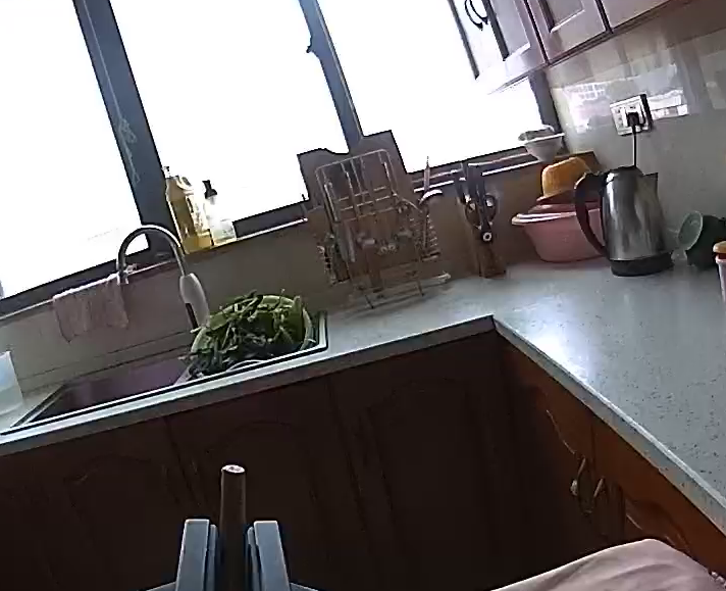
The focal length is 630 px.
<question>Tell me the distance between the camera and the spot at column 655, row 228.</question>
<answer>1.26 m.</answer>
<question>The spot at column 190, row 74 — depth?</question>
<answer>1.88 m.</answer>
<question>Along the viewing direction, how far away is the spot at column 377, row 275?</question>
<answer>1.61 m.</answer>
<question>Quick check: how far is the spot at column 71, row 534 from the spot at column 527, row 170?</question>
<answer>1.54 m.</answer>
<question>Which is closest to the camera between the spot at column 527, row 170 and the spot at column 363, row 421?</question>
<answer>The spot at column 363, row 421.</answer>
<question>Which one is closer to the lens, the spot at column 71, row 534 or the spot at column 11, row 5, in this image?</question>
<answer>The spot at column 71, row 534.</answer>
